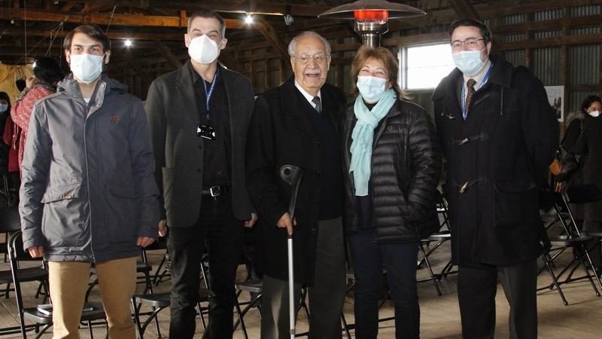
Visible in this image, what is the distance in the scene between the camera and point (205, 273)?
209 inches

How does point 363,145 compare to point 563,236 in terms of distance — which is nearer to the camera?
point 363,145

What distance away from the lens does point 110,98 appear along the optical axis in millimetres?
3377

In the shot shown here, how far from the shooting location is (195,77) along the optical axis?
3.76 meters

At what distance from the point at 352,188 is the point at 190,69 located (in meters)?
0.92

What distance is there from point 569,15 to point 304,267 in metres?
11.1

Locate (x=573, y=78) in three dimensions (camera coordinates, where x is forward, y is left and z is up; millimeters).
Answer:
(13594, -4508, 1503)

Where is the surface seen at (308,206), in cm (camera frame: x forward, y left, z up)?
(352, -3, -16)

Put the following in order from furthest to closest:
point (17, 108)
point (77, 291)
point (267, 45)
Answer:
point (267, 45) → point (17, 108) → point (77, 291)

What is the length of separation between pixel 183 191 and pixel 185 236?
210 millimetres

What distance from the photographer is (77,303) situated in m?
3.29

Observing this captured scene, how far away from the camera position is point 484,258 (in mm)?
3670

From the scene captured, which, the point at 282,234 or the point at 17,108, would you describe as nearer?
the point at 282,234

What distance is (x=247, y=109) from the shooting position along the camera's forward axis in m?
3.79

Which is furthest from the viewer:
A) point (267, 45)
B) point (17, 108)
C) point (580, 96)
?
point (267, 45)

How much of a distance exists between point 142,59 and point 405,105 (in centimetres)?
2350

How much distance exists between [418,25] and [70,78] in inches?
518

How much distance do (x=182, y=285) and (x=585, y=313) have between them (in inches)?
121

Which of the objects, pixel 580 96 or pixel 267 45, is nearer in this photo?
pixel 580 96

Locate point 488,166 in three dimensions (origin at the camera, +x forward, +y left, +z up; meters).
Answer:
(3.63, -0.83, 0.01)

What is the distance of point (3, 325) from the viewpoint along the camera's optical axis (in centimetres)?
529

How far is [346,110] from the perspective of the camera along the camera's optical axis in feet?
12.5

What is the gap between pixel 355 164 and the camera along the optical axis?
3.72 meters
